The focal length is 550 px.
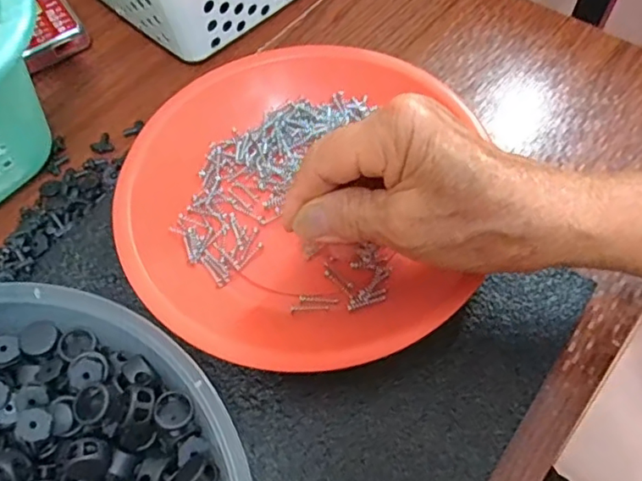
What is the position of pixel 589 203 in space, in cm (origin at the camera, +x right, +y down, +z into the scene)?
(10.0, -1.4, 20.6)

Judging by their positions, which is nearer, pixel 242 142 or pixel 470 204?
pixel 470 204

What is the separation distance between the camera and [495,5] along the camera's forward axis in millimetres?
391

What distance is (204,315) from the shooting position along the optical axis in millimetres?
259

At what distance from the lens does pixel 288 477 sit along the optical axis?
0.242 metres

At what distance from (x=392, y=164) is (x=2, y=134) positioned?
212 mm

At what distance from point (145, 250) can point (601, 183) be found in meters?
0.208

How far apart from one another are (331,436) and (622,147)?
0.833 feet

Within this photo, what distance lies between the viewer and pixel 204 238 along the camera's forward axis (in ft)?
0.981

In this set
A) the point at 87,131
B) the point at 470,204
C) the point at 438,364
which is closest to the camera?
the point at 470,204

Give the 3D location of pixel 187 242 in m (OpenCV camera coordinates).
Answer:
(-0.071, 0.001, 0.296)

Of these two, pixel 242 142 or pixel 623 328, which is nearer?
pixel 623 328

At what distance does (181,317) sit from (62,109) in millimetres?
206

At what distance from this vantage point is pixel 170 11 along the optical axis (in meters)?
0.338

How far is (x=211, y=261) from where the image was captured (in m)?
0.294

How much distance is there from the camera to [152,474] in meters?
0.230

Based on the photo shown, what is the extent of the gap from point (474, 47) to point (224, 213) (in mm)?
207

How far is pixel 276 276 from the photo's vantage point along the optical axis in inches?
11.39

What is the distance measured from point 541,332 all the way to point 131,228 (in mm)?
209

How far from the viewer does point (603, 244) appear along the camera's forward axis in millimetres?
205

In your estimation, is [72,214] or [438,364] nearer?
[438,364]

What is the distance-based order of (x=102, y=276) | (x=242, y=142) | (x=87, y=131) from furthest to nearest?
(x=87, y=131), (x=242, y=142), (x=102, y=276)

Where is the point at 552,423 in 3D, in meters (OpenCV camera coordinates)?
(0.107, 0.085, 0.257)
